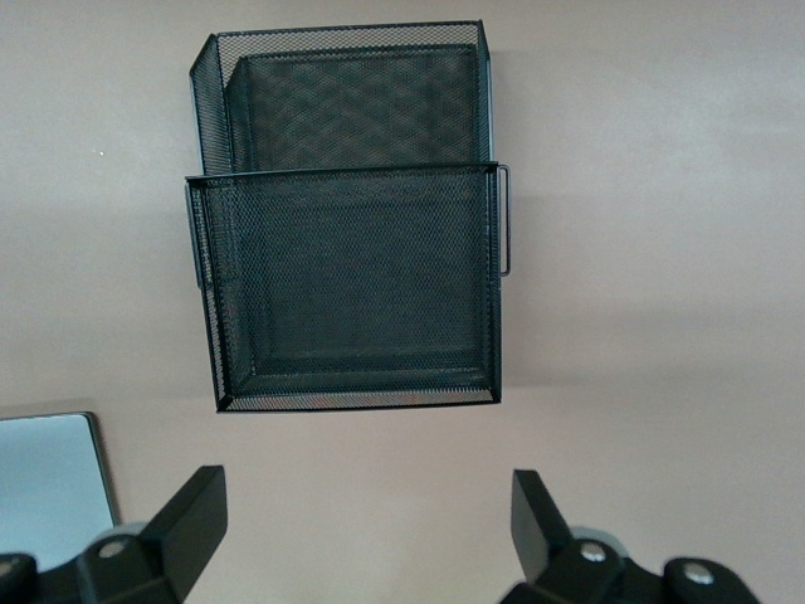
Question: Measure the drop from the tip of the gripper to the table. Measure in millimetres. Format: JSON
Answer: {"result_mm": 392}

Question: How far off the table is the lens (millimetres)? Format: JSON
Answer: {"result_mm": 542}

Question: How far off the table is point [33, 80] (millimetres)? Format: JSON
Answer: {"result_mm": 0}

